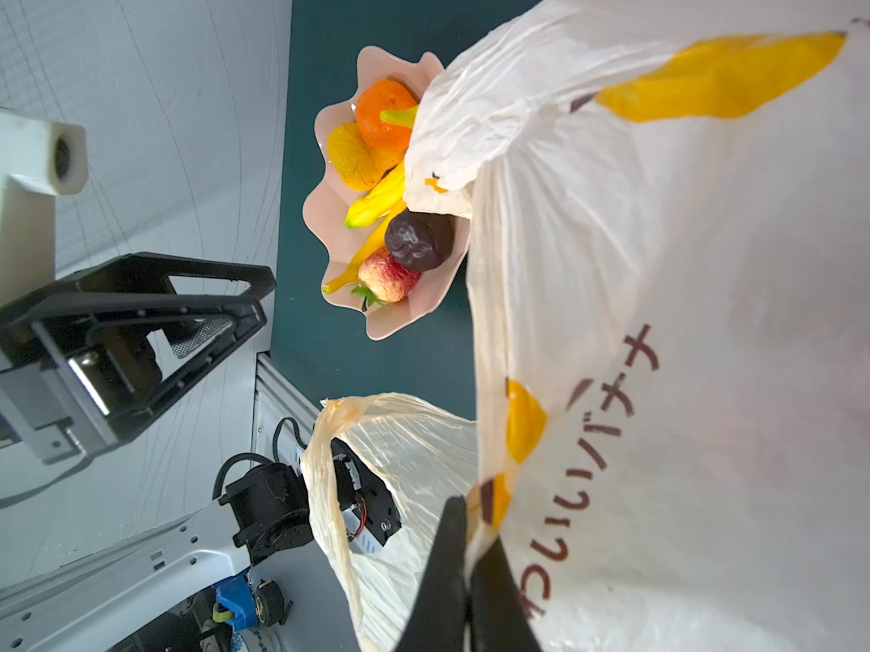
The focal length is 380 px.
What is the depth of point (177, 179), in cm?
56.6
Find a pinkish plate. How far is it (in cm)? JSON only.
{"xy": [329, 198], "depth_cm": 44.8}
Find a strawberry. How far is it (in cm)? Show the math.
Location: (389, 281)
Edges: (360, 267), (401, 299)
Size in the image = √((401 - 360)² + (299 - 267)²) = 52 px
Real size ≈ 5.2 cm
Distance = focal length × real size / size in the image = 380 × 5.2 / 52 = 38.0 cm
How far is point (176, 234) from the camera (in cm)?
59.9
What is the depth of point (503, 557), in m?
0.073
